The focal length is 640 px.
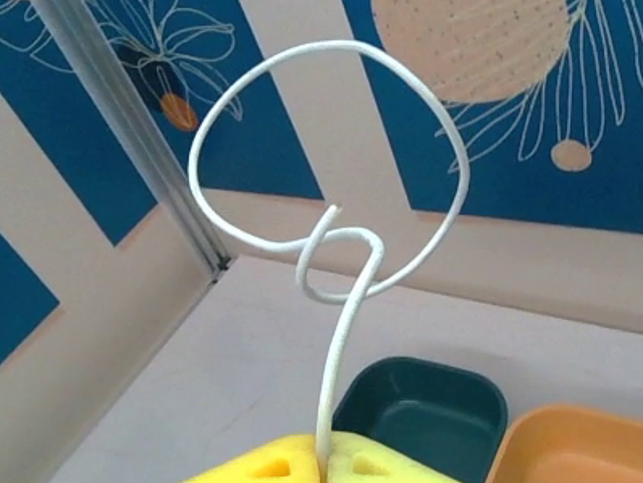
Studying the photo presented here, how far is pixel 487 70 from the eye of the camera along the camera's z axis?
55.5 centimetres

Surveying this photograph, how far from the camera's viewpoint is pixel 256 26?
25.98 inches

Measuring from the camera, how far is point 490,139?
1.993ft

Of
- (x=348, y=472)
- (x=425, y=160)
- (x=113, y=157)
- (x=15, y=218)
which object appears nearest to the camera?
(x=348, y=472)

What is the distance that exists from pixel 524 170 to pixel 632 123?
0.373ft

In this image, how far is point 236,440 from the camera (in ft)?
2.421

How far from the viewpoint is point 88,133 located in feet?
2.775

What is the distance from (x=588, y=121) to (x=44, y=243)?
0.656m

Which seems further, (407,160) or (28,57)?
(28,57)

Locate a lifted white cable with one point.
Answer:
[335, 176]

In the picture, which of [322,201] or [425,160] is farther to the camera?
[322,201]

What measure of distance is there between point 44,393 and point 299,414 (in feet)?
1.180

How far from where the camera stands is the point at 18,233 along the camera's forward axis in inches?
30.95

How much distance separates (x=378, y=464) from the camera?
0.266 ft

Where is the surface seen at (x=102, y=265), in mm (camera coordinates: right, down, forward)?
(-309, 34, 891)

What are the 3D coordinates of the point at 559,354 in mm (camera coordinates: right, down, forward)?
(254, 121, 678)

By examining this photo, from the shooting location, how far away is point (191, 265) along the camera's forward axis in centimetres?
102.8

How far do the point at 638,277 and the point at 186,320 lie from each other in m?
0.600
